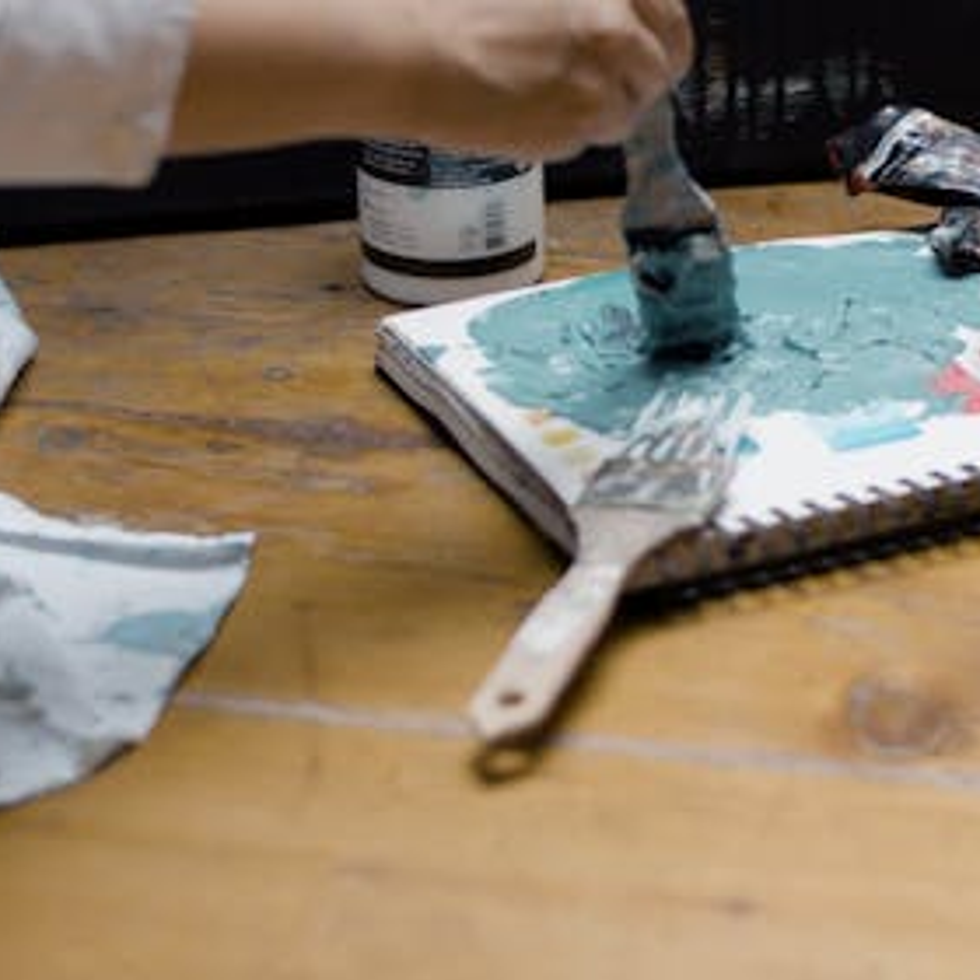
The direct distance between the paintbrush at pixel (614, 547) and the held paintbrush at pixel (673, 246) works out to 0.17 m.
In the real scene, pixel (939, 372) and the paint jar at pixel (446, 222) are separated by 0.23 m, point to point.
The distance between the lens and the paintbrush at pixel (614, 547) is 1.14 m.
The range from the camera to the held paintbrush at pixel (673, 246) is 1.26 m.
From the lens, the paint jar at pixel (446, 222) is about 1.36 m away.
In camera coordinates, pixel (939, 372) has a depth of 1.26 m.
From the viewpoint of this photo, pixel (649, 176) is 1.24 m away.
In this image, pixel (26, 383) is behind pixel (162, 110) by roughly 0.29 m.
